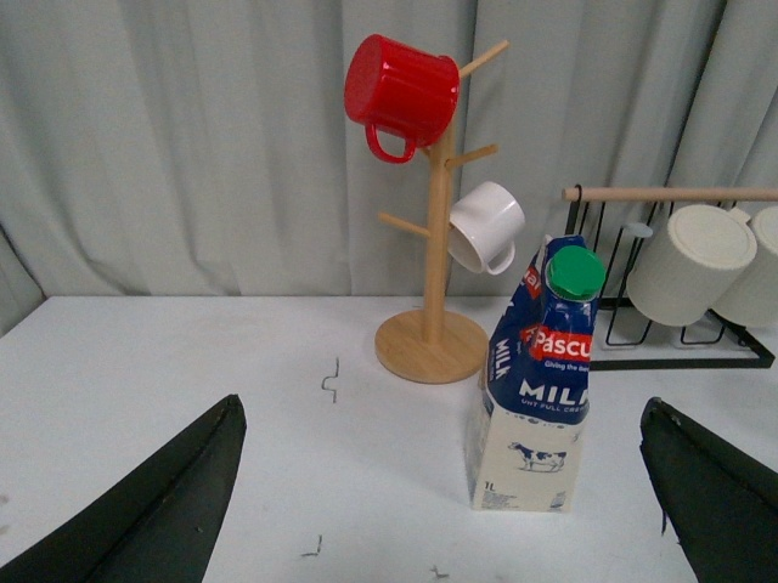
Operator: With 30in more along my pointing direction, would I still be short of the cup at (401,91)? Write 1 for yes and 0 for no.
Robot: 0
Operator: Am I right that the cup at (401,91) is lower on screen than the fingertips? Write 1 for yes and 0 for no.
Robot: 0
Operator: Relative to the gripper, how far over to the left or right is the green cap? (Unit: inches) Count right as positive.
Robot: +3.9
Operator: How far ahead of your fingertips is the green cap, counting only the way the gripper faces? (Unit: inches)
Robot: 6.7
